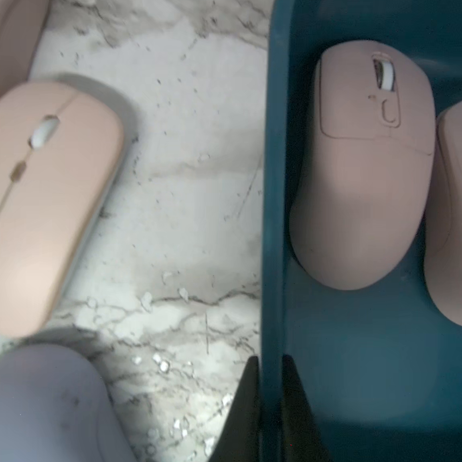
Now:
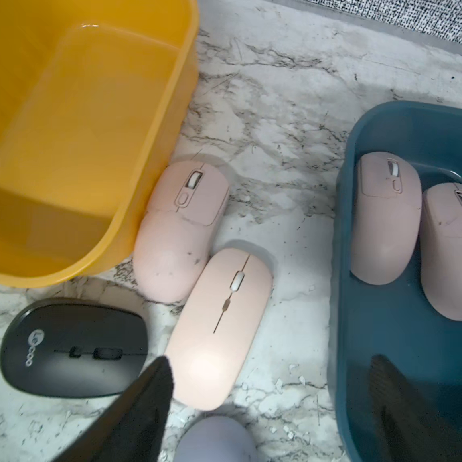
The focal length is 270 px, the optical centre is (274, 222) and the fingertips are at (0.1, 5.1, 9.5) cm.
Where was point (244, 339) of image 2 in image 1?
[60, 229]
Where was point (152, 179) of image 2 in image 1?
out of view
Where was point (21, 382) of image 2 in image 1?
out of view
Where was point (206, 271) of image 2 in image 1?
out of view
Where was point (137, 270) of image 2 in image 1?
out of view
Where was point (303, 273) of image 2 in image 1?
[190, 133]
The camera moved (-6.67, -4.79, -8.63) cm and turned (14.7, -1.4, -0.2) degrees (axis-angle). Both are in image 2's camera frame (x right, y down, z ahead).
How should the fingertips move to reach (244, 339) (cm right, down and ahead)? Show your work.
Same point in image 1: (60, 229)
Lens distortion: small
With the camera's turn undone = (60, 229) rotated by (-14.7, 1.4, 0.2) degrees = (62, 299)
Parallax in x = 62 - 244 = -182 px
Pixels from centre = 62 - 274 = -212 px
Depth = (focal length · move right - pixels from centre · move ahead) / parallax = (270 · (-6.67) - (-212) · (-8.63)) / (-182) = (-1800.9 - 1829.56) / (-182) = -3630.46 / (-182) = 19.9 cm
Right of the camera ≈ -2.2 cm
Down from the camera ≈ 8.0 cm
Offset = (right, down, depth) - fingertips = (-2.2, 8.0, 19.9) - (0.1, 5.1, 9.5) = (-2.3, 2.9, 10.4) cm
If I closed now, would that point be between the fingertips? no
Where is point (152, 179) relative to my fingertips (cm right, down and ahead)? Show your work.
Same point in image 1: out of view, so can't triangulate
Estimated depth ≈ 21.3 cm
Right of the camera ≈ -9.6 cm
Down from the camera ≈ -3.2 cm
Offset = (right, down, depth) - fingertips = (-9.6, -3.2, 21.3) - (0.1, 5.1, 9.5) = (-9.7, -8.3, 11.8) cm
If I closed now, would that point be between the fingertips? no
